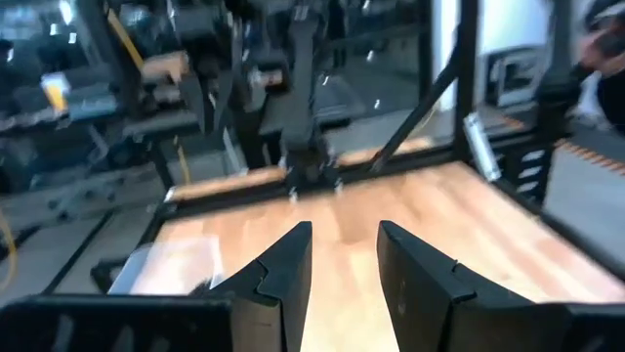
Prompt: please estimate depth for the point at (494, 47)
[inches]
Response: Close to 119 in.

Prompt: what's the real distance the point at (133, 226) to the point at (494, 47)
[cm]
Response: ~349 cm

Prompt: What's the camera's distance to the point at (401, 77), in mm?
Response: It's 3393 mm away.

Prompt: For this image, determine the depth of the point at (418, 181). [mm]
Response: Close to 685 mm.

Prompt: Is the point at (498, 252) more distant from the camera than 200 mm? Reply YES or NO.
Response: YES

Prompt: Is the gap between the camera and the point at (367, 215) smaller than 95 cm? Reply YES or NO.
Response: YES

